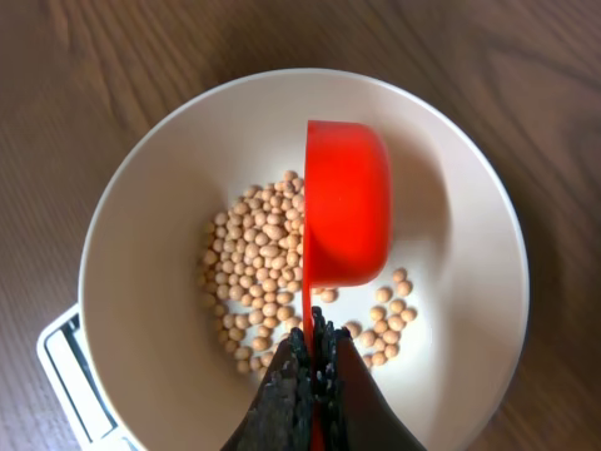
Estimate the distance that separates the red scoop at (346, 202) and the spot at pixel (371, 67). In cm, please.
Answer: 20.4 cm
The red scoop at (346, 202) is how far from the camera? In cm, please.
Answer: 12.6 cm
If you measured from the camera, would the spot at pixel (109, 98) or the white bowl at (159, 164) be closer?
Answer: the white bowl at (159, 164)
For the log: distance between the white bowl at (159, 164) and the spot at pixel (483, 378)? In cm, please.
Answer: 15.6 cm
